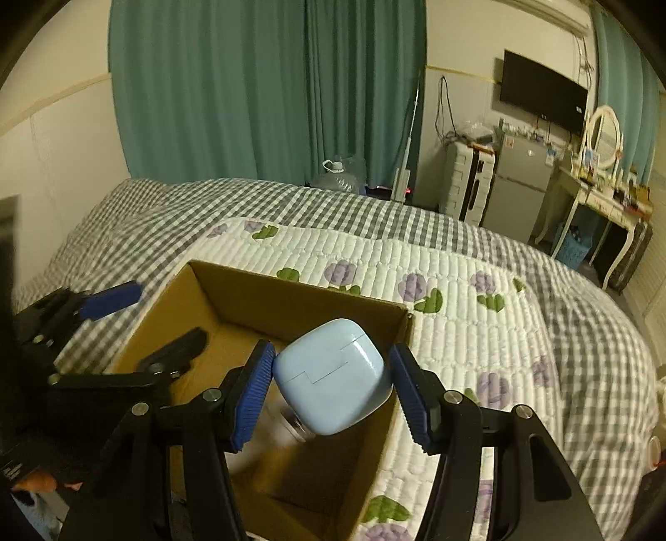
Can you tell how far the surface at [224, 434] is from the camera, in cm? 6.0
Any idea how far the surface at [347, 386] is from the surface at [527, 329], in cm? 30.0
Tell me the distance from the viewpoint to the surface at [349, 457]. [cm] 20.3
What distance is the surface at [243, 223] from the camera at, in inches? 17.1
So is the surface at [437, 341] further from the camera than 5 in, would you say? Yes
